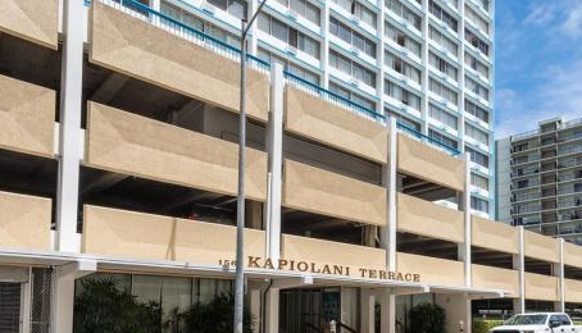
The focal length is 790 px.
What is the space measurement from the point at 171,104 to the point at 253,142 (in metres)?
3.62

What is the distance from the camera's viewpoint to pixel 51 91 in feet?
69.5

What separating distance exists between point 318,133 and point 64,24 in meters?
11.7

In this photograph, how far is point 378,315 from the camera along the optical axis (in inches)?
1507

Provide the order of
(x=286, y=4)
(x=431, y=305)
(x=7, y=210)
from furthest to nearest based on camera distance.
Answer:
(x=286, y=4), (x=431, y=305), (x=7, y=210)

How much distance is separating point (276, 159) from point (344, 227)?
421 inches

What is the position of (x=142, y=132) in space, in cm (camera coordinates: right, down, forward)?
(-436, -101, 2354)

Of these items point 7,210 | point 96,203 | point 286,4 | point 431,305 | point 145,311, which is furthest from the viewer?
point 286,4

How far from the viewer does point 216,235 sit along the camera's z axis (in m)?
26.1

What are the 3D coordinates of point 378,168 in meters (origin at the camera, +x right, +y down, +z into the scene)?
(4.19, 0.09, 37.42)

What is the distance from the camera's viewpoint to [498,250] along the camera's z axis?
4654 centimetres

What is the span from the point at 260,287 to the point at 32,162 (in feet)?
29.2

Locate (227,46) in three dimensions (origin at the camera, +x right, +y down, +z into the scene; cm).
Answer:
(-223, -422, 2777)

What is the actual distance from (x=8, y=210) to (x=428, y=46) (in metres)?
61.9

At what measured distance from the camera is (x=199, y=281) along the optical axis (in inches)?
1094

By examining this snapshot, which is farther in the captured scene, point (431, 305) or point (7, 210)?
point (431, 305)

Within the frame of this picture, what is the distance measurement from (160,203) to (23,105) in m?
11.6

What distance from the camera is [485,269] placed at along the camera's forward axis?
43.5 meters

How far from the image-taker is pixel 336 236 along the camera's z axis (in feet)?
128

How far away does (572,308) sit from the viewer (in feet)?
226

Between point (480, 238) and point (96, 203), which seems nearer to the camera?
point (96, 203)

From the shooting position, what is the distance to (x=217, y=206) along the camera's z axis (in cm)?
3103

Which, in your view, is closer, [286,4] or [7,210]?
[7,210]
